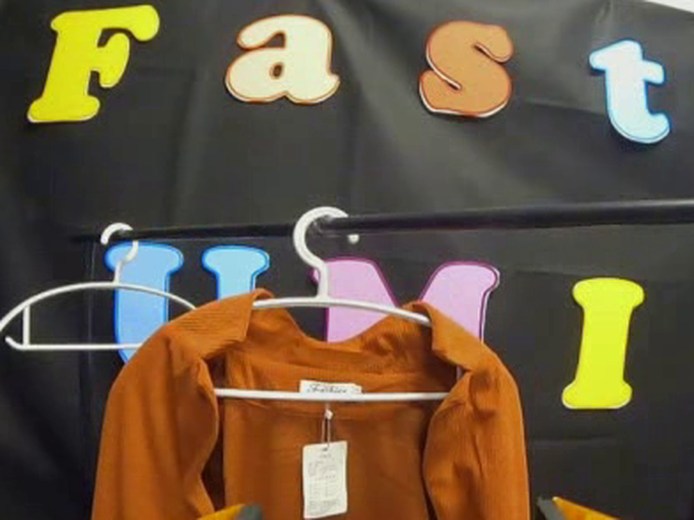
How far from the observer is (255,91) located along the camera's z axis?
1.145 meters

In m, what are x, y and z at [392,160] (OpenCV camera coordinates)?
(0.090, -0.230, 1.136)

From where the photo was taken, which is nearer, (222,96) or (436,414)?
(436,414)

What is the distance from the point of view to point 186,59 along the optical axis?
3.743 ft

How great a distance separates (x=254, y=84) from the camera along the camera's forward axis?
114.7 centimetres

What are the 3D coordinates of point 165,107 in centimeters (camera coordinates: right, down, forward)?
(-38.9, -36.3, 112.7)

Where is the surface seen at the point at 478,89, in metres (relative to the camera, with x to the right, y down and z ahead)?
(0.281, -0.421, 1.162)

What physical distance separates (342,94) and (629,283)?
0.770 metres

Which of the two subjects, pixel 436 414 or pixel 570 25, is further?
pixel 570 25

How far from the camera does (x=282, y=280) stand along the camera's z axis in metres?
1.087

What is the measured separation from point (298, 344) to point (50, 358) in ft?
2.486

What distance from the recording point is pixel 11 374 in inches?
40.31

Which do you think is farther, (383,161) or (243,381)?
(383,161)

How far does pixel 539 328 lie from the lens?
109.6 cm

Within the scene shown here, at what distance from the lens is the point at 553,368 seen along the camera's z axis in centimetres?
108.8

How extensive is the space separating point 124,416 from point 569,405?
2.971 feet

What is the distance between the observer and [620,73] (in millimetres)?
1181

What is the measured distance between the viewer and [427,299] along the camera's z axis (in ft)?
3.545

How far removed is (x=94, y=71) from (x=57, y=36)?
0.506ft

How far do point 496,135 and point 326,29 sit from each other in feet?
1.516

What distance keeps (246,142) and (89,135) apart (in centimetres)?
34.8
